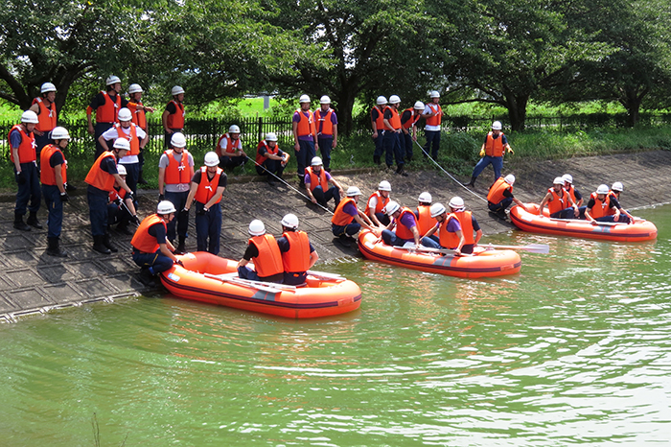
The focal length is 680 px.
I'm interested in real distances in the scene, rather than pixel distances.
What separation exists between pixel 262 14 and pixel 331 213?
199 inches

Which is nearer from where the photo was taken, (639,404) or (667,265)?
(639,404)

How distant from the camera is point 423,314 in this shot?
9.51m

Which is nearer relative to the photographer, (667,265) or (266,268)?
(266,268)

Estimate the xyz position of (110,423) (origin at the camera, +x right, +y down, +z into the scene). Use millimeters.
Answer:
(-2017, 1793, 6086)

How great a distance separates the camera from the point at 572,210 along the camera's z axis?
15742 millimetres

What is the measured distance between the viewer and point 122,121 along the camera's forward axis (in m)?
11.2

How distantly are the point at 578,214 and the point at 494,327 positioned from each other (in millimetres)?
7871

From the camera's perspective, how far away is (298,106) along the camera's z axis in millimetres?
24672

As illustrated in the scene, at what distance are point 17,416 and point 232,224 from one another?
7.11 meters

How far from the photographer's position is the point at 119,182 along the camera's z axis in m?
10.4

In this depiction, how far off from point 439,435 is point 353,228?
295 inches

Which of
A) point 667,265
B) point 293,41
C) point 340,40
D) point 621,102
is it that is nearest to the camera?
point 667,265

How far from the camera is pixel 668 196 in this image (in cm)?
2114

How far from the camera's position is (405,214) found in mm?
12461

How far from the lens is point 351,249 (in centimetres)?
1339

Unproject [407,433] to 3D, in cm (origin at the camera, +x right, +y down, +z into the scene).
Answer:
(64, 186, 604)

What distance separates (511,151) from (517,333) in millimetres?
9527

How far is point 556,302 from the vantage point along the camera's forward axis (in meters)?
9.99

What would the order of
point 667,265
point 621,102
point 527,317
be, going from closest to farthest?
point 527,317 < point 667,265 < point 621,102

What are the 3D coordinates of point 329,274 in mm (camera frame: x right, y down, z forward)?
(-92, 755, 9984)

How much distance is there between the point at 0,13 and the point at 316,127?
6.91 m

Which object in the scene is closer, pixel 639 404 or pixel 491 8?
pixel 639 404
